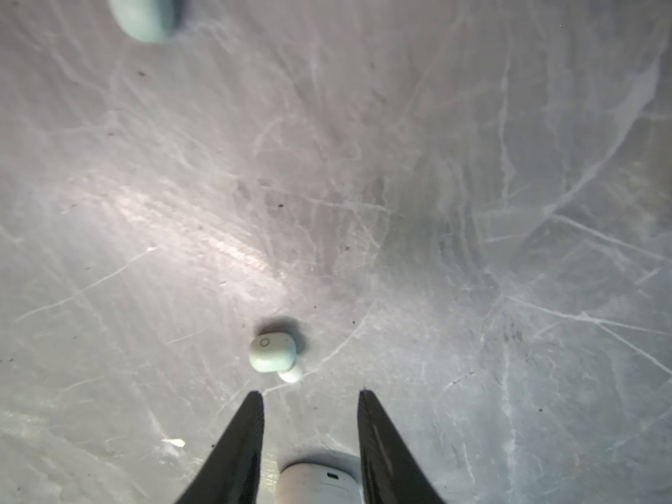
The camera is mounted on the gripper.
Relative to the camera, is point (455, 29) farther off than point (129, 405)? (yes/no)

no

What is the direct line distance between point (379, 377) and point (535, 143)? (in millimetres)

123

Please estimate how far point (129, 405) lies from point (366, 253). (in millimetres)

150

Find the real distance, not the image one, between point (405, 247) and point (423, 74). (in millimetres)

59

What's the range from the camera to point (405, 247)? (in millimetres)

122

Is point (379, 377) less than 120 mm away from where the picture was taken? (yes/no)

no

